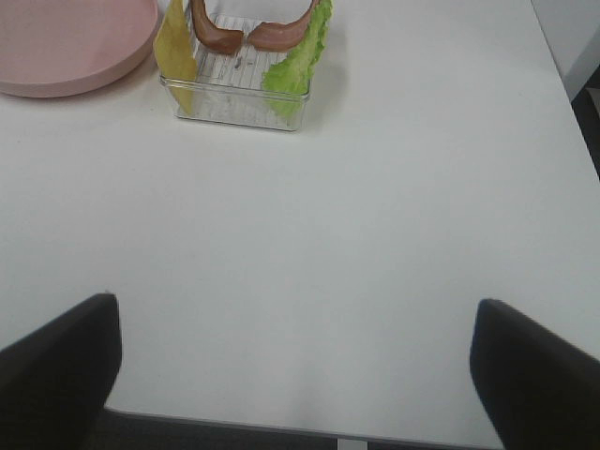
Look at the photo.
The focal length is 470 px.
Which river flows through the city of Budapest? The Danube
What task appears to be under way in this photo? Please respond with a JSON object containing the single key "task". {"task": "handling food-like items on a table with a gripper"}
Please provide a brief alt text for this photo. Food-like items and a pink dish on a white table
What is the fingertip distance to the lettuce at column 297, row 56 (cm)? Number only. 36.0
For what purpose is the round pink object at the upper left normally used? It is normally used for holding or serving food.
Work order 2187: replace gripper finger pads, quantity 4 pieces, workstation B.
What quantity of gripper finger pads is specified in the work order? 4 pieces
